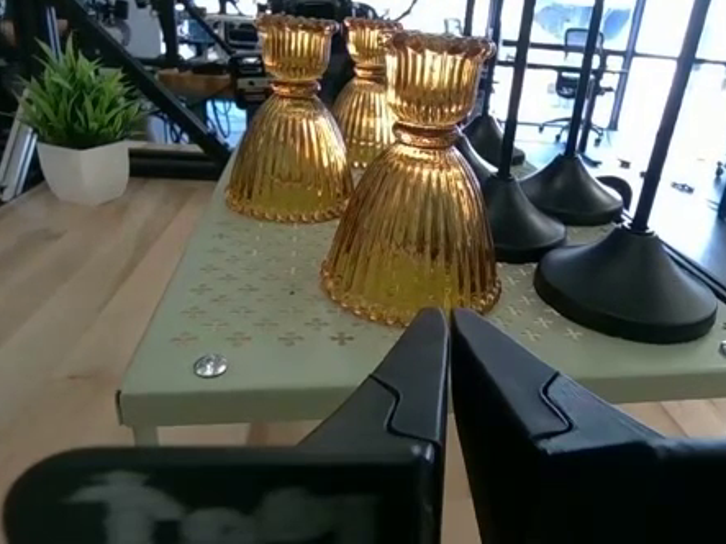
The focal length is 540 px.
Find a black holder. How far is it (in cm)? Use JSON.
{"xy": [564, 190], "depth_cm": 29.3}
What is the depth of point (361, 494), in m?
0.034
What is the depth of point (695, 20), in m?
0.166
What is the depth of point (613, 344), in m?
0.182
